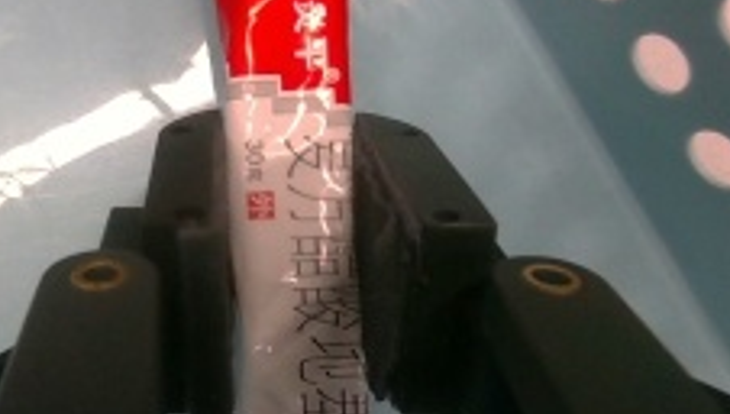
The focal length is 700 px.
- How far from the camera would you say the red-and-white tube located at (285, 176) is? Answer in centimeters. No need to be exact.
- It's about 9 cm away.
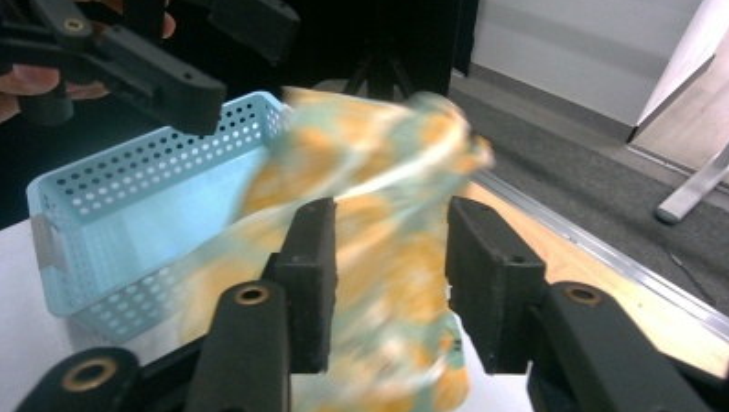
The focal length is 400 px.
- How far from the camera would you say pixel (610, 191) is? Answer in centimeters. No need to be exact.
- It's about 137 cm away.
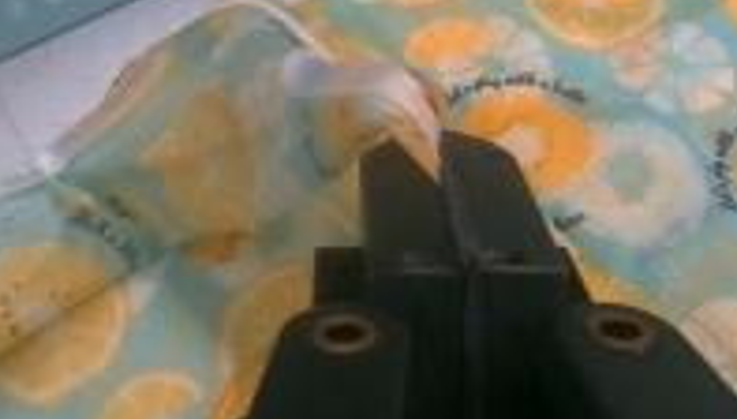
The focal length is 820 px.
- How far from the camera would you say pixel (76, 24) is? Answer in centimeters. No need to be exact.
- It's about 32 cm away.
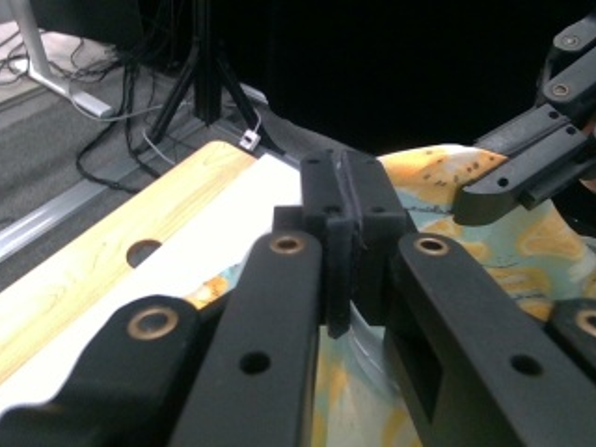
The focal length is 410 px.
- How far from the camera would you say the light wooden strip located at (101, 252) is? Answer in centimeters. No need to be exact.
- It's about 51 cm away.
